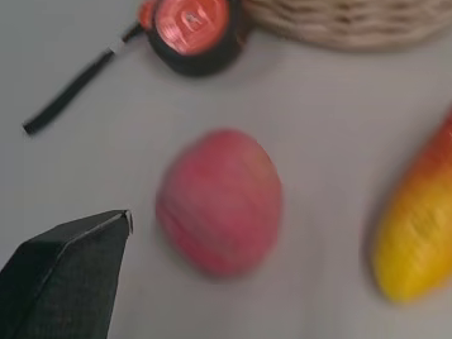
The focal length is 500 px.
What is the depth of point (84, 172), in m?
0.289
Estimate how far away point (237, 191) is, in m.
0.219
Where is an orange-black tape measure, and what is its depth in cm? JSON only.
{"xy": [194, 22], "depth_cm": 28.9}
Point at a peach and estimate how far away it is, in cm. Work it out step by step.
Pixel: (219, 199)
Edges: (178, 157), (270, 249)
Size in pixels = sqrt((270 - 178)^2 + (249 - 157)^2) = 130 px
Actual size ≈ 5.9 cm
Distance from the camera = focal length * actual size / size in pixels = 500 * 5.9 / 130 = 22.7 cm
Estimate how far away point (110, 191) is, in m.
0.282
